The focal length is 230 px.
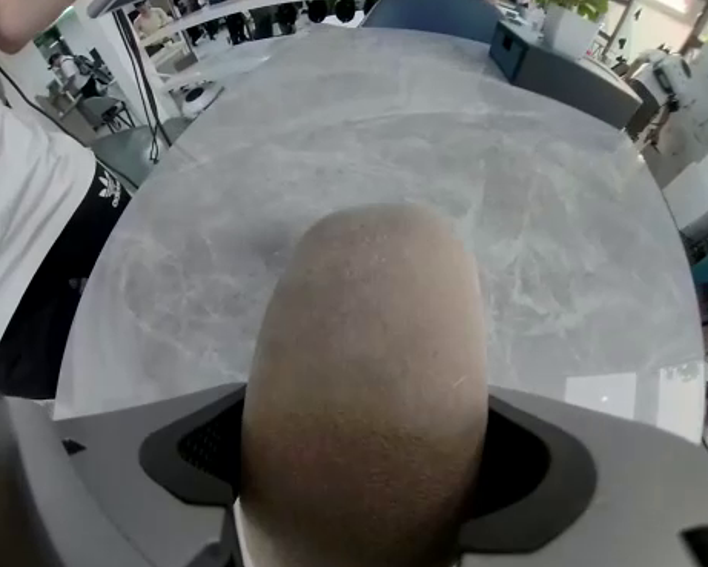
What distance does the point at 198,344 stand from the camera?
145mm

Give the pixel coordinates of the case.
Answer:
[367,377]

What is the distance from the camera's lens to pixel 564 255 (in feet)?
0.484

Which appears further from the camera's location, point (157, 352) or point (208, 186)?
point (208, 186)

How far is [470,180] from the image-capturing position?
0.174m

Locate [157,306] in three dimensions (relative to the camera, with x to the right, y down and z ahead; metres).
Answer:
(-0.158, 0.020, 0.155)

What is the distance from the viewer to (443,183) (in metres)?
0.174

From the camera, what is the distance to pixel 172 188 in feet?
0.641

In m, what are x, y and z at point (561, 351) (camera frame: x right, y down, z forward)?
(0.144, 0.049, 0.127)

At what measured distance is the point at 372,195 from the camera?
0.173 metres

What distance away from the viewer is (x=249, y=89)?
0.250 metres

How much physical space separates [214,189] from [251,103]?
14.9cm

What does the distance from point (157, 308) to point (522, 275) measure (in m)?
0.281

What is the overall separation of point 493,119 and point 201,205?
31.9 centimetres

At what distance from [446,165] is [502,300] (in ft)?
0.406

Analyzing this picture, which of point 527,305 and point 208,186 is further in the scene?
point 208,186

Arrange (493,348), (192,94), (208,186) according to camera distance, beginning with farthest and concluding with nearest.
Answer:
(192,94)
(208,186)
(493,348)

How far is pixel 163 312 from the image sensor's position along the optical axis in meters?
0.154
